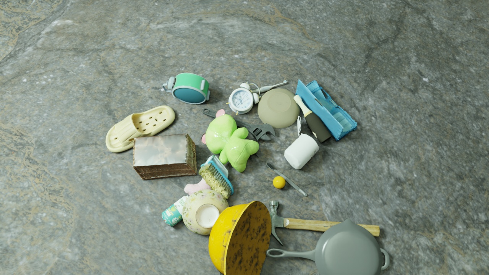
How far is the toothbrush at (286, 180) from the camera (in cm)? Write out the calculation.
Opposite edges: (267, 163), (307, 196)
Physical size across the view ≈ 17.0 cm
Apparent size = √((307 − 267)² + (196 − 163)²) = 52 px
Focal length ≈ 350 px
Distance = focal length × physical size / apparent size = 350 × 17.0 / 52 = 114.4 cm
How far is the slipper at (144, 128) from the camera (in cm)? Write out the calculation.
Opposite edges: (105, 145), (172, 108)
Physical size across the view ≈ 26.4 cm
Apparent size = √((172 − 105)² + (145 − 108)²) = 77 px
Distance = focal length × physical size / apparent size = 350 × 26.4 / 77 = 120.0 cm
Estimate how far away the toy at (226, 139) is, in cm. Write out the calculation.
Opposite edges: (208, 124), (249, 158)
Physical size across the view ≈ 17.1 cm
Apparent size = √((249 − 208)² + (158 − 124)²) = 53 px
Distance = focal length × physical size / apparent size = 350 × 17.1 / 53 = 112.9 cm
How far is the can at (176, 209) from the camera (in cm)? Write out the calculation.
Opposite edges: (161, 217), (188, 196)
Physical size across the view ≈ 10.7 cm
Apparent size = √((188 − 161)² + (217 − 196)²) = 34 px
Distance = focal length × physical size / apparent size = 350 × 10.7 / 34 = 110.1 cm
